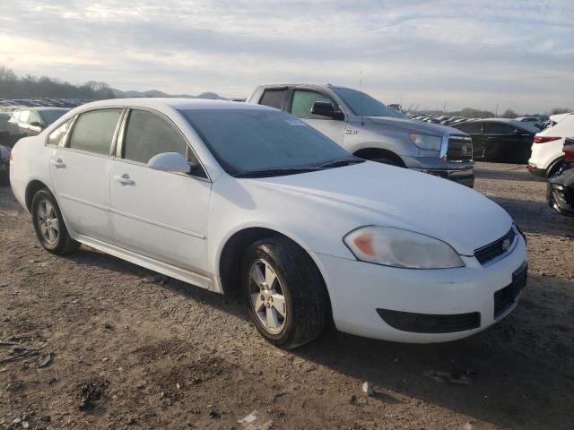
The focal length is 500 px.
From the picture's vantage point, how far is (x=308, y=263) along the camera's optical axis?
9.75 ft

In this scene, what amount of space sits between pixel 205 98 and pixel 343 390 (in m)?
3.66

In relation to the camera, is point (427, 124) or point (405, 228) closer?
point (405, 228)

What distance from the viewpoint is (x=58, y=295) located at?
4.13 metres

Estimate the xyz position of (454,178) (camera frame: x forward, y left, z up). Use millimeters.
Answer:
(7109, -2373, 515)

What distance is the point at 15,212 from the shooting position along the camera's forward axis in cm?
738

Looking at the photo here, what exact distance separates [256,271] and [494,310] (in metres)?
1.45

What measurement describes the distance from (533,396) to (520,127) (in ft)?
42.1

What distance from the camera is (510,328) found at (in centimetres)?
354

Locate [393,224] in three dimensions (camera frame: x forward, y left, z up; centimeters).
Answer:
(283, -60, -5)

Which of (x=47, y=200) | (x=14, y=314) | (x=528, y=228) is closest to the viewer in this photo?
(x=14, y=314)

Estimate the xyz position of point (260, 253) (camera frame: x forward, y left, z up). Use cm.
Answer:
(315, 17, -24)

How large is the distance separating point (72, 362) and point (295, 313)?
4.63 ft

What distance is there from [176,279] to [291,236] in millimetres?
1537

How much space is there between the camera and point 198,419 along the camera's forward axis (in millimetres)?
2539

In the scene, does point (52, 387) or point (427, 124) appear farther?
point (427, 124)

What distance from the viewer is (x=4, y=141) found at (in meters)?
9.97

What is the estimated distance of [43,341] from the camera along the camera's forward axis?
11.0 ft

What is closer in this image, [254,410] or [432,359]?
[254,410]

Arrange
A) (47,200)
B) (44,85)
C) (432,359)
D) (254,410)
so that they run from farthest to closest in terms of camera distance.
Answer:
1. (44,85)
2. (47,200)
3. (432,359)
4. (254,410)

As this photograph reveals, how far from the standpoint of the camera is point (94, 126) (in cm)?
455

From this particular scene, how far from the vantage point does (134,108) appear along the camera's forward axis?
4230 mm

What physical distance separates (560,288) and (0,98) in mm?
78340
